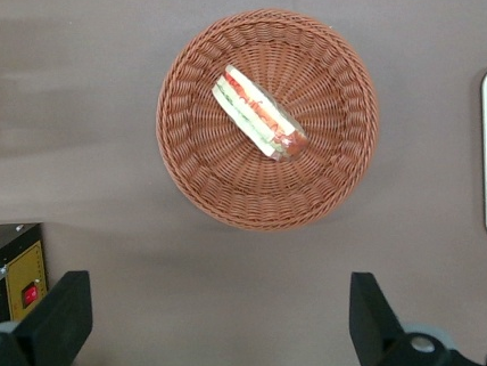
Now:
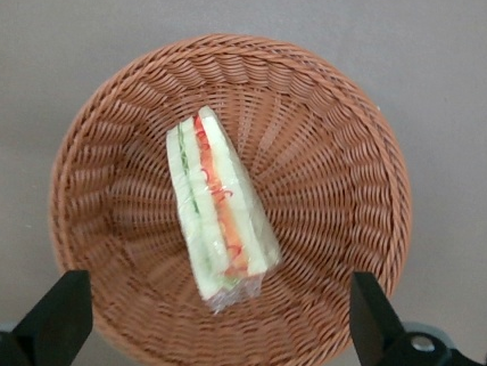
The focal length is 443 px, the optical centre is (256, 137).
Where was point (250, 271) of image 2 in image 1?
[287, 133]
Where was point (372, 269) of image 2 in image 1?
[362, 122]
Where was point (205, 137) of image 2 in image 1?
[234, 81]
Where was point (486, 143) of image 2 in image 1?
[405, 21]
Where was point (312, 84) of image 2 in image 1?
[283, 27]
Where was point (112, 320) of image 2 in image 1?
[223, 210]
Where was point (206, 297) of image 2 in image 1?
[269, 155]
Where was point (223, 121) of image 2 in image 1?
[241, 70]
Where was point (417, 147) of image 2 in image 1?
[364, 41]
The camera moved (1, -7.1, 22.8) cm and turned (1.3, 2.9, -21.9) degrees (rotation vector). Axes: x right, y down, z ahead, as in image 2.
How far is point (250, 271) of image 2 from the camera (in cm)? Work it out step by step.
Same point in image 1: (287, 133)
Lens distortion: small
Corrected for the turn = (287, 133) rotated by (-1.3, -2.9, 21.9) degrees = (262, 150)
Shift in y = 150 - 271 = -121 px
Pixels from centre = 150 - 137 = 13 px
Depth = (focal length * move down - pixels from centre * move ahead) / shift = (443 * (-7.1) - 13 * 22.8) / (-121) = (-3145.3 - 296.4) / (-121) = -3441.7 / (-121) = 28.4 cm
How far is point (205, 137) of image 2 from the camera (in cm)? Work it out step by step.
Same point in image 1: (234, 81)
Lens distortion: small
Corrected for the turn = (234, 81) rotated by (-1.3, -2.9, 21.9) degrees = (233, 82)
Shift in y = 82 - 137 = -55 px
Pixels from centre = 82 - 137 = -55 px
Depth = (focal length * move down - pixels from centre * move ahead) / shift = (443 * (-7.1) - (-55) * 22.8) / (-55) = (-3145.3 - (-1254)) / (-55) = -1891.3 / (-55) = 34.4 cm
